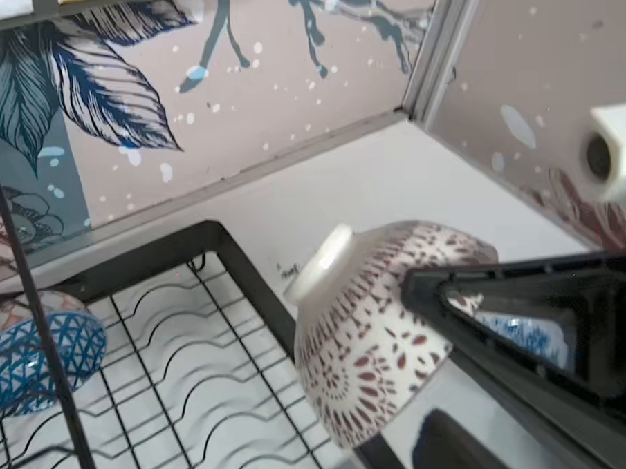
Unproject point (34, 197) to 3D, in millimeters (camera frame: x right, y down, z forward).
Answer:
(-323, -36, 483)

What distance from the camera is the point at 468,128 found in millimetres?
815

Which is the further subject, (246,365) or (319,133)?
(319,133)

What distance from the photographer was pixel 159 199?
2.014 feet

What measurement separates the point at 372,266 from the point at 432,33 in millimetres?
638

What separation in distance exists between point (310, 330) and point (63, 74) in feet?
1.225

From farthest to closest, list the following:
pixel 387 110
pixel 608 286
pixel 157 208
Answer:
pixel 387 110 → pixel 157 208 → pixel 608 286

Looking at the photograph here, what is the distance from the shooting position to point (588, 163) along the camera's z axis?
0.249m

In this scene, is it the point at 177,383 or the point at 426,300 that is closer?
the point at 426,300

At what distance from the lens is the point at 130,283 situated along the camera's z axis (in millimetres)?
472

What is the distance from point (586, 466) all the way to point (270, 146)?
1.849ft

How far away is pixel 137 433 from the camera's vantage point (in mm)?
392

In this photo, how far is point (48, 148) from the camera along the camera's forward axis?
0.460 metres

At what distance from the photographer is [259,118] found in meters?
0.650

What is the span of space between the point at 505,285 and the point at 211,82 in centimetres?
44.9

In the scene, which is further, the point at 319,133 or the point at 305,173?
the point at 319,133

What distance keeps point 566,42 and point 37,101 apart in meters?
0.638

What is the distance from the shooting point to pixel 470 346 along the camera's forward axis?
19.3 cm

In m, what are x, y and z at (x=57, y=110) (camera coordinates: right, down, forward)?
(-0.273, -0.123, 0.442)

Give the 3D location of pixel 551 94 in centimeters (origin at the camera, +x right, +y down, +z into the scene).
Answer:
(29.6, -17.6, 70.0)

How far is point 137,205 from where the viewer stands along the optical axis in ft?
1.947

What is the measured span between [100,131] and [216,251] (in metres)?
0.188

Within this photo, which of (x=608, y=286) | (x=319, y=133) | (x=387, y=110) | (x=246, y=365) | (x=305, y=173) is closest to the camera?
(x=608, y=286)
